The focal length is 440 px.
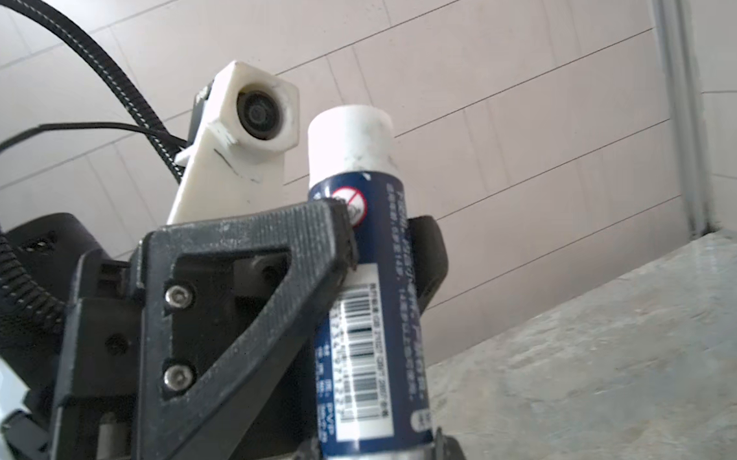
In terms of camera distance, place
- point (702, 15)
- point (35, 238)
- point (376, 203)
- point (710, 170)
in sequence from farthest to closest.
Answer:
point (710, 170), point (702, 15), point (35, 238), point (376, 203)

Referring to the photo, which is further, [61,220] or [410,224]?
[61,220]

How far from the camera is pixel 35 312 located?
0.555ft

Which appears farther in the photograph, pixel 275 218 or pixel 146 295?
pixel 146 295

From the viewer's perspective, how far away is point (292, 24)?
0.576 metres

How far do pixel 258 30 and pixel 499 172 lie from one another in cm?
39.1

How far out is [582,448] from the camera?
43.4 cm

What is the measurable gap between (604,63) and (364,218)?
0.675 metres

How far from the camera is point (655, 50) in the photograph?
24.90 inches

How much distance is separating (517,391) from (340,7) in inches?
20.18

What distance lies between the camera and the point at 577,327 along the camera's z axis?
58.6 cm

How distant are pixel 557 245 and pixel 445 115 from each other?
0.272 m

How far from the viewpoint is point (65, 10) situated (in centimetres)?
54.3

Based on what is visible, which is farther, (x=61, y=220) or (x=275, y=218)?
(x=61, y=220)

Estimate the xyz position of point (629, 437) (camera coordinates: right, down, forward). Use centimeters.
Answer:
(25.6, 19.0, 42.3)

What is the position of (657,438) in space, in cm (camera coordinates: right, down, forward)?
(27.7, 18.6, 41.2)

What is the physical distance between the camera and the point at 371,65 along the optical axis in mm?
599

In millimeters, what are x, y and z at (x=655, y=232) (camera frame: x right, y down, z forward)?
(478, 5, 708)

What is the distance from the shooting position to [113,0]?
54.7cm

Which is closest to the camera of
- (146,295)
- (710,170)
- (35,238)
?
(146,295)

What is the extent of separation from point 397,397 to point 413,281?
2.6 cm

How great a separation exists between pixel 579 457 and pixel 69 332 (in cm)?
45.5

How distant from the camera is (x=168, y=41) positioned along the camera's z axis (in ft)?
1.852
